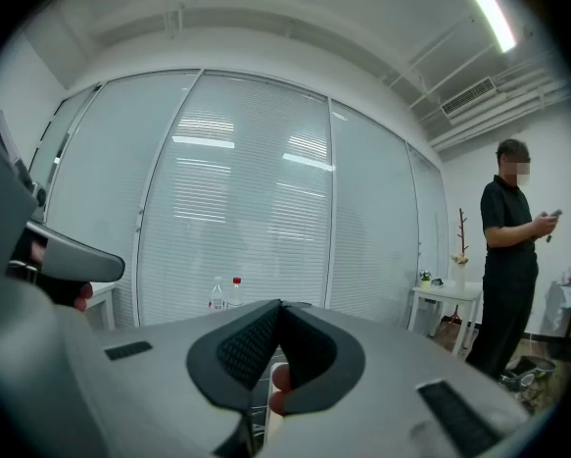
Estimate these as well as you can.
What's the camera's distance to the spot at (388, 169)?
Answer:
~112.5 centimetres
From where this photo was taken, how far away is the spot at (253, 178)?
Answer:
~78.5 centimetres
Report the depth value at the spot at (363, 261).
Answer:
~94.6 centimetres
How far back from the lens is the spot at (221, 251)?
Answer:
~71.3 centimetres
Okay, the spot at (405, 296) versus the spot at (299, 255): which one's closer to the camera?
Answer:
the spot at (299, 255)
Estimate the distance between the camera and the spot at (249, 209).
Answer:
~76.8 centimetres
